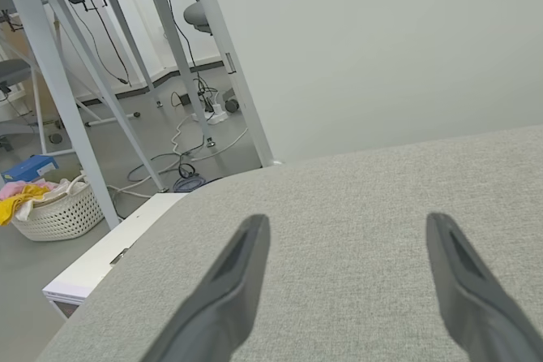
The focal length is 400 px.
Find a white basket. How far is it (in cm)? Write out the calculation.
Pixel: (62, 218)
Edges: (50, 201), (64, 239)
Size in pixels = sqrt((64 - 50)^2 + (239 - 201)^2) = 40 px
Actual size ≈ 13.2 cm
Depth = focal length * actual size / size in pixels = 400 * 13.2 / 40 = 132.0 cm
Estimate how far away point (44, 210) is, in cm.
120.0
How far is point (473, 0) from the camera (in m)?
0.56
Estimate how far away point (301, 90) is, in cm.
69.0
